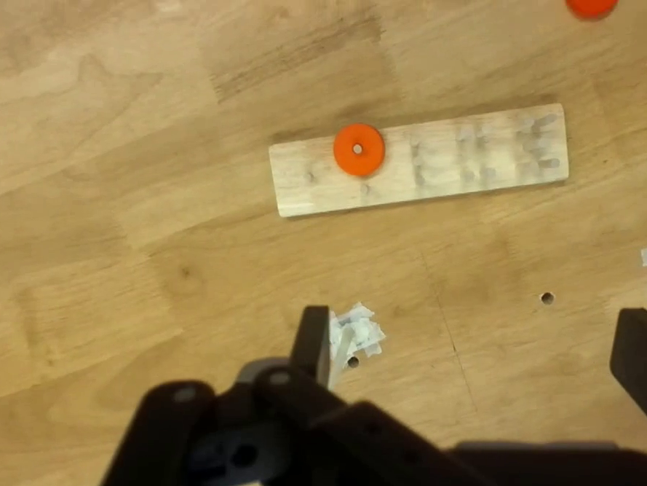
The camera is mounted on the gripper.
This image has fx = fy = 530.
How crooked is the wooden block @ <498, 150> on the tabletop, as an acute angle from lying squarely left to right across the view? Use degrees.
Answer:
8
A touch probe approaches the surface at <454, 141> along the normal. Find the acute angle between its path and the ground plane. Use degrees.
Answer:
86
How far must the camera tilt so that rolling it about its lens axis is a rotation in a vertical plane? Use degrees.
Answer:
80
